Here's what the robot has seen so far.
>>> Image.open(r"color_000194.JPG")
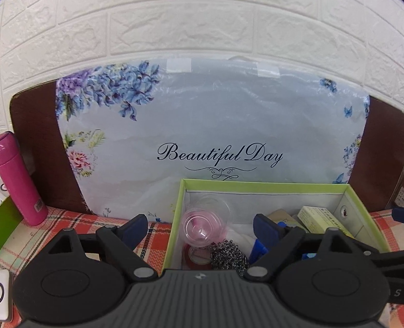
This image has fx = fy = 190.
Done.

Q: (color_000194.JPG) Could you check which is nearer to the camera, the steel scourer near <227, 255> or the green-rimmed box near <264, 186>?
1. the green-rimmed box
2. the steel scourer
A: 2
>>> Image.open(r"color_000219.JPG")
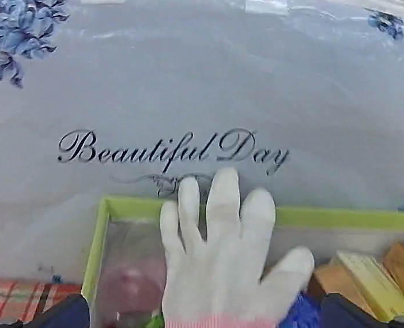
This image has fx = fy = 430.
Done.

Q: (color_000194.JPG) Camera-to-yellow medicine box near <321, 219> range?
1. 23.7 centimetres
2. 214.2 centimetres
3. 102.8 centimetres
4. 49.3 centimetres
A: 1
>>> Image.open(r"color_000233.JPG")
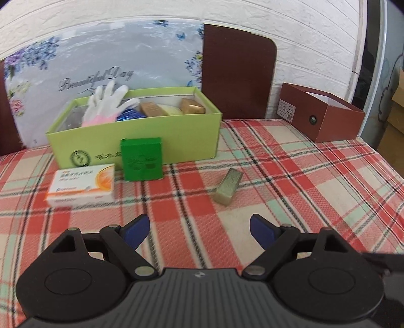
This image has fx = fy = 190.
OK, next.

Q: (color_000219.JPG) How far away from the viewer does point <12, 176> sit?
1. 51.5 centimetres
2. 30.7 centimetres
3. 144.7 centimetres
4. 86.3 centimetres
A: 2
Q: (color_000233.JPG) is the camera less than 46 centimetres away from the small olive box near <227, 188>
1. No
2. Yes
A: 2
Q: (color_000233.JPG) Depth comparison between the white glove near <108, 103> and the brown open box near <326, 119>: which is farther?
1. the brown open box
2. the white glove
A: 1
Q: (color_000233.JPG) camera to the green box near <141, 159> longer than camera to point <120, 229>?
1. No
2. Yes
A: 2
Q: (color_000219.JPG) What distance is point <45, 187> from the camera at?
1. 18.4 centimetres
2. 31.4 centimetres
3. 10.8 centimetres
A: 2
